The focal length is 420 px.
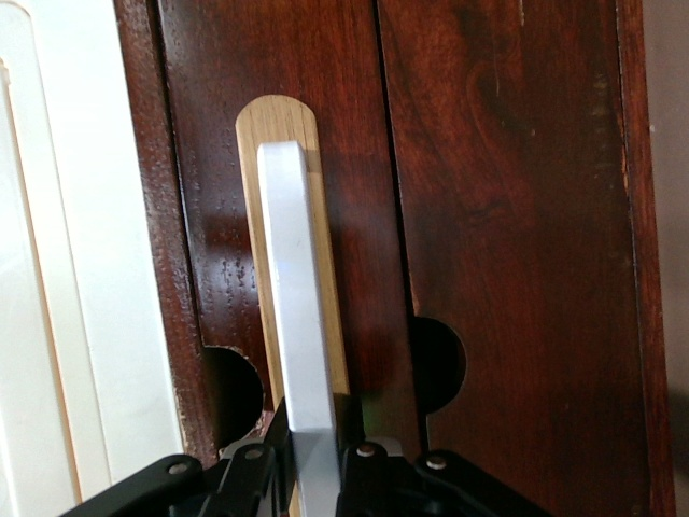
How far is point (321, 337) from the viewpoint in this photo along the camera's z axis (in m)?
0.134

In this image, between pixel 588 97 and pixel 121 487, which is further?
pixel 588 97

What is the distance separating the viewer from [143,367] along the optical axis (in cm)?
15.8

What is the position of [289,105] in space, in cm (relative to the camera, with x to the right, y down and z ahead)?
(-2.1, -5.8, 15.0)

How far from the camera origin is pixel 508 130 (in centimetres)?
16.0

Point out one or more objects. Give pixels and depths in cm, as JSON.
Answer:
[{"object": "handle", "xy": [293, 280], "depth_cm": 13.2}, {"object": "pale tan strip", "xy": [279, 119], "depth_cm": 15.0}]

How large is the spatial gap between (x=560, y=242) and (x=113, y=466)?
0.642ft

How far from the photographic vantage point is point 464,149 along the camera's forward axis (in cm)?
15.9

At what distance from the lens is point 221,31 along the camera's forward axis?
0.150 meters

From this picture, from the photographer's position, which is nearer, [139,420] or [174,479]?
[174,479]

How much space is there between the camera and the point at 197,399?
0.525 ft

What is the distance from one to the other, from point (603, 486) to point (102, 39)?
0.264 metres

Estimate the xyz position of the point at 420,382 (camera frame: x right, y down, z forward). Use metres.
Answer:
(0.029, 0.047, 0.167)

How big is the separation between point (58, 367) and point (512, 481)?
18.6 centimetres

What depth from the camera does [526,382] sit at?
170mm

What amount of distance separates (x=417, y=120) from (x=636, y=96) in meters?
0.087

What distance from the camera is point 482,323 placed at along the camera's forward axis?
0.166 meters

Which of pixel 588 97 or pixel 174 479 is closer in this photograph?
pixel 174 479
